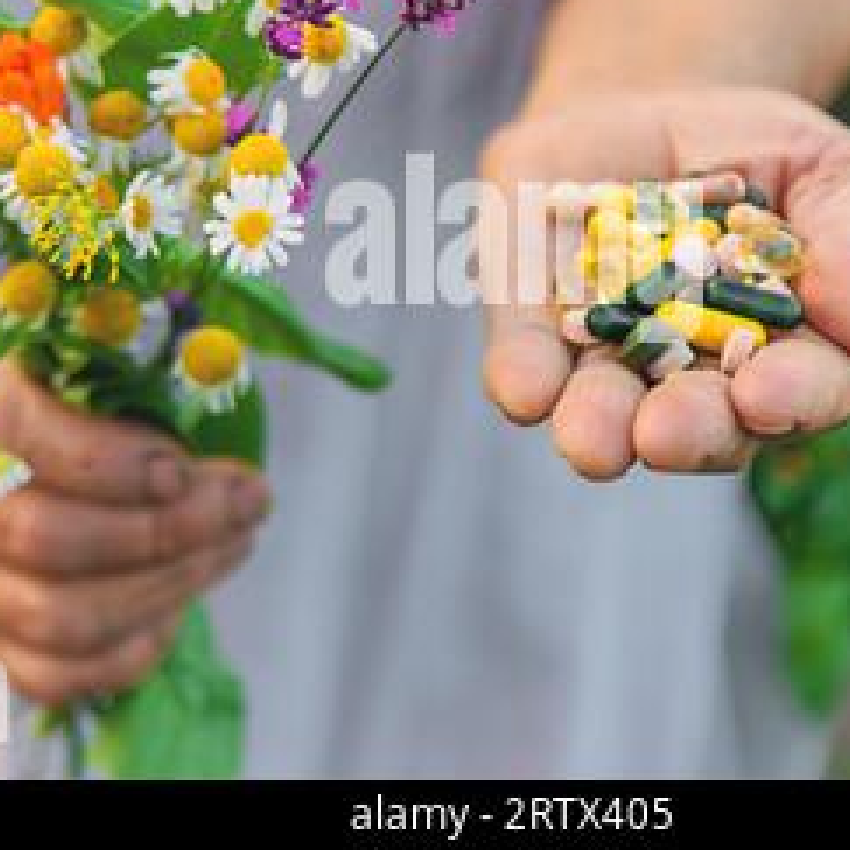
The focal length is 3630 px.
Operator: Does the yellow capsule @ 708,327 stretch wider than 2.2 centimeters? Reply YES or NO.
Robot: NO.
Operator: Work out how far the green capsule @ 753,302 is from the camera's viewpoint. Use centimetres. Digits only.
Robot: 77.3
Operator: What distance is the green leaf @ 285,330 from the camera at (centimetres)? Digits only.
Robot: 80.7
